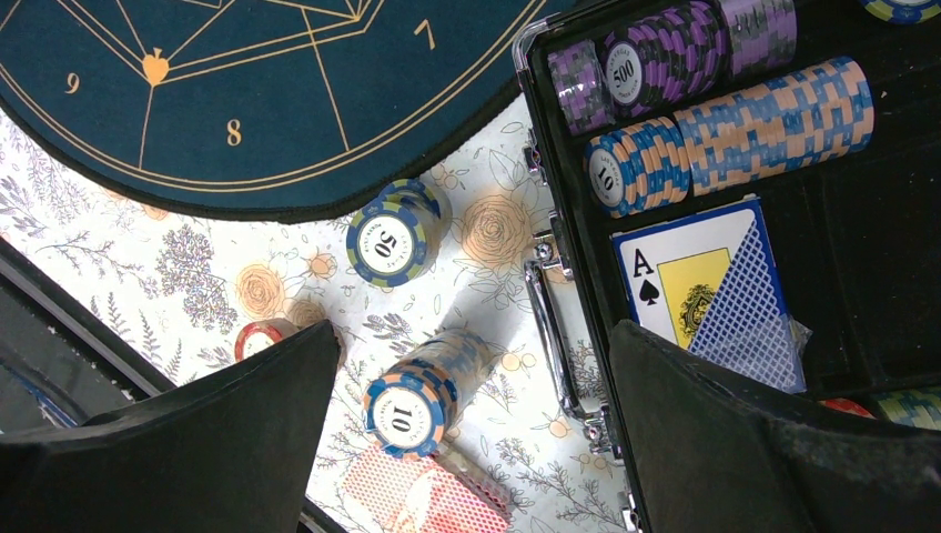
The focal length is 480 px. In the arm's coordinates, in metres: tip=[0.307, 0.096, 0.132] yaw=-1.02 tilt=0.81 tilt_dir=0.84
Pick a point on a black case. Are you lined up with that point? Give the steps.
Black case: pixel (851, 210)
Going straight down, the gripper lands at: (538, 282)
Error right in the picture: about 0.142 m
Error up in the picture: about 0.037 m
Picture right, in the arm's axes = (cos(yaw), sin(yaw)) = (cos(-1.02), sin(-1.02)) = (0.523, -0.852)
Picture up, in the arm's axes = (-sin(yaw), cos(yaw)) = (0.852, 0.523)
Move = error right * picture right + error up * picture up = 0.142 * (0.523, -0.852) + 0.037 * (0.852, 0.523) = (0.106, -0.102) m
Target = tip + move = (0.307, 0.096) + (0.106, -0.102) = (0.413, -0.006) m
Length of the move = sqrt(0.106^2 + (-0.102)^2) = 0.147 m
Lined up (within 0.02 m)? 0.147 >= 0.02, so no
